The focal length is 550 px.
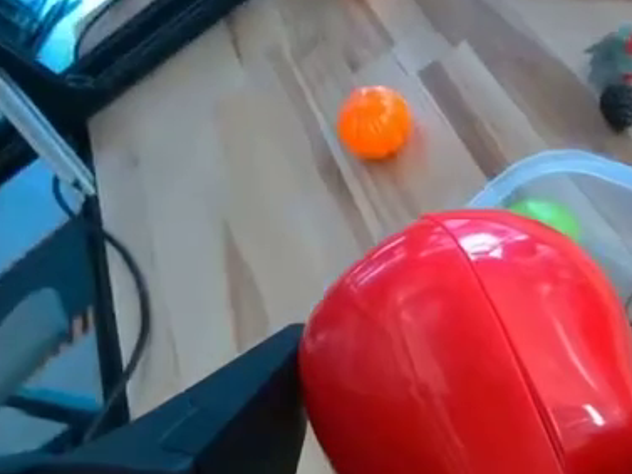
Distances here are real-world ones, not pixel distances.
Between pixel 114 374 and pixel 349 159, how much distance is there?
0.24 metres

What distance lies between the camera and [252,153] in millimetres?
472

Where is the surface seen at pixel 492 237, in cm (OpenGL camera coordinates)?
(2.8, 0.0, -8.3)

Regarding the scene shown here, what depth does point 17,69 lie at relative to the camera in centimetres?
57.1

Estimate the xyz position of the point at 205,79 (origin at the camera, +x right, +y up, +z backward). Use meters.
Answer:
(-0.101, 0.149, -0.547)

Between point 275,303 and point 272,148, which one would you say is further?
point 272,148

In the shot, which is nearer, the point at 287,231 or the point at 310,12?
the point at 287,231

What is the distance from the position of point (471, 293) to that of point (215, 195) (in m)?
0.41

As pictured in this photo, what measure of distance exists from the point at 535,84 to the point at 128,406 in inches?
14.73

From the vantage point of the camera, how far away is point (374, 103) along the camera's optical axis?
37.8 centimetres

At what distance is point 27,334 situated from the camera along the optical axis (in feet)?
1.72

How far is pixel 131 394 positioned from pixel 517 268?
406 millimetres

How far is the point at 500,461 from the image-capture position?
6.8cm

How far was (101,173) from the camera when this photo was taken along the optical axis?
570 millimetres

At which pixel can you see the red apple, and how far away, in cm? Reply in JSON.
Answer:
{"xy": [480, 379], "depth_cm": 7.1}

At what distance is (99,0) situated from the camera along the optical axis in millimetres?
703

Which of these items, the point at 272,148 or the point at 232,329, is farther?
the point at 272,148

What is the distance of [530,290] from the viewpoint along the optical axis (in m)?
0.08
